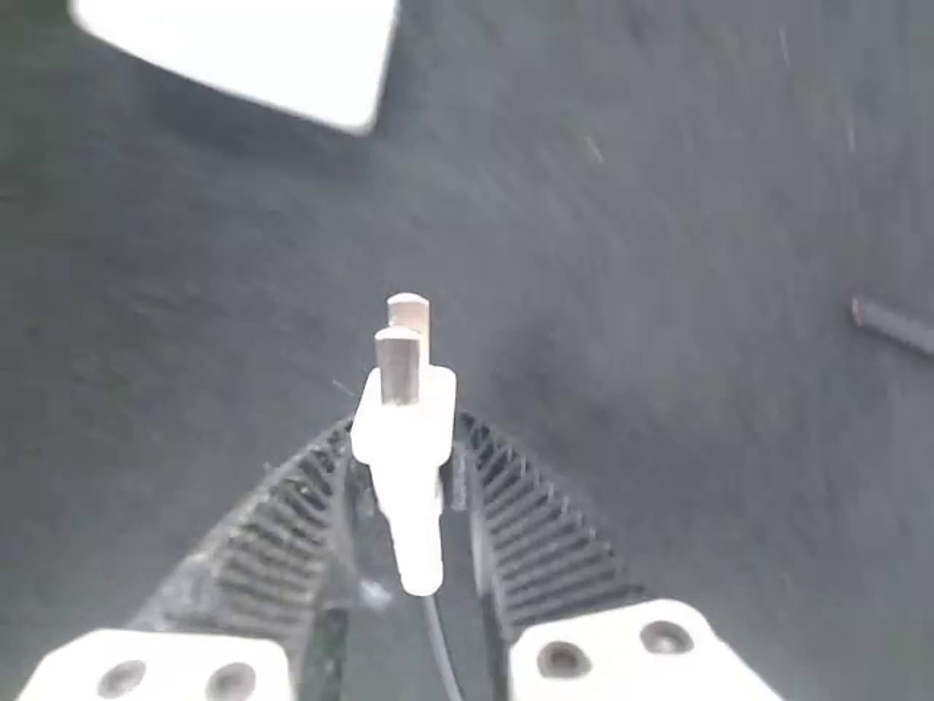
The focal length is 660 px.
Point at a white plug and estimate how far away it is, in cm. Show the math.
Position in the image: (403, 424)
Edges: (351, 440), (452, 447)
Apparent size = √((452 − 351)² + (447 − 440)²) = 101 px
Physical size ≈ 1.7 cm
Depth = focal length × physical size / apparent size = 660 × 1.7 / 101 = 11.1 cm
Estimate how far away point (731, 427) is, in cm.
16.2
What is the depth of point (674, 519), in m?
0.165
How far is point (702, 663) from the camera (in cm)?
7.2
